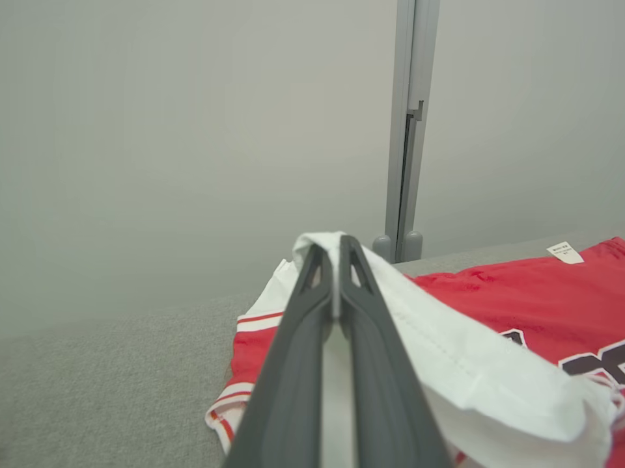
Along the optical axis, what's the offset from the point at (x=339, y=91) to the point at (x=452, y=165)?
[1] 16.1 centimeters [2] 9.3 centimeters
[2]
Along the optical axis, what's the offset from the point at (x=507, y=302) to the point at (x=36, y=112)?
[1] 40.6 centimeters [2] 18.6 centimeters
[2]
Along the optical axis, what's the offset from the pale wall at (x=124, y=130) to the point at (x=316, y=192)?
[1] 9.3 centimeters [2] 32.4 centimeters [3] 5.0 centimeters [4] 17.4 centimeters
[1]
